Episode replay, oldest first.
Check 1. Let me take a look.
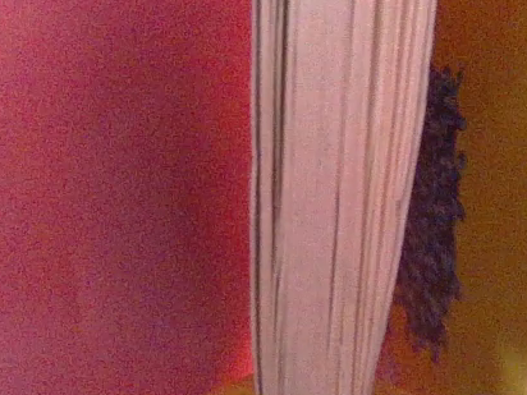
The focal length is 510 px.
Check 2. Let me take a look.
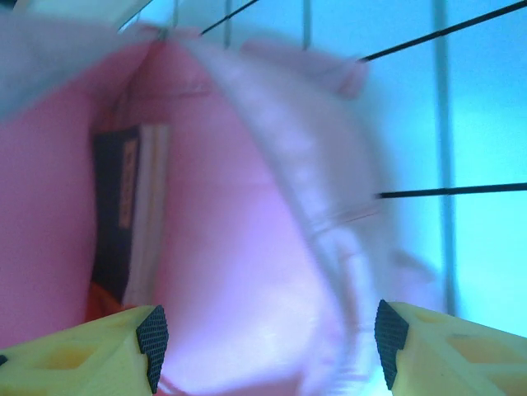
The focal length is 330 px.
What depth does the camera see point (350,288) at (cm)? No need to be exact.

20 centimeters

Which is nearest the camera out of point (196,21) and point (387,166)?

point (387,166)

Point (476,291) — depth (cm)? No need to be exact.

18 centimeters

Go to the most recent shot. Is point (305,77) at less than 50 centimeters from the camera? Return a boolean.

true

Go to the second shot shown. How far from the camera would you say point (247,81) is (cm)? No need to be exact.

22 centimeters

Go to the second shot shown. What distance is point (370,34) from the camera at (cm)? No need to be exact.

23 centimeters

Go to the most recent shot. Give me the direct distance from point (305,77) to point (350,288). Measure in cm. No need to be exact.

17 centimeters

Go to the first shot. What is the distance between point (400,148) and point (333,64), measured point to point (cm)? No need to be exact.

1 centimeter

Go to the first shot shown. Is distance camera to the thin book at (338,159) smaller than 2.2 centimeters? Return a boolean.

false

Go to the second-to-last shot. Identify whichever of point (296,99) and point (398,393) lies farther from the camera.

point (398,393)

